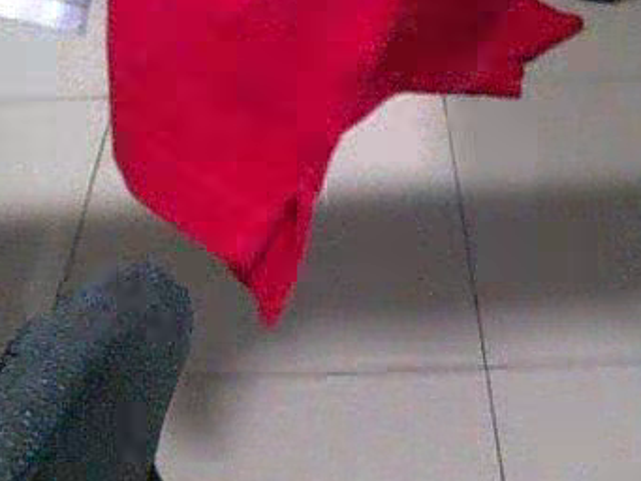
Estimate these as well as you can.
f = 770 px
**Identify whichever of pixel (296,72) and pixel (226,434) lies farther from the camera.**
pixel (226,434)

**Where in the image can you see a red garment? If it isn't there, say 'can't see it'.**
(322,10)

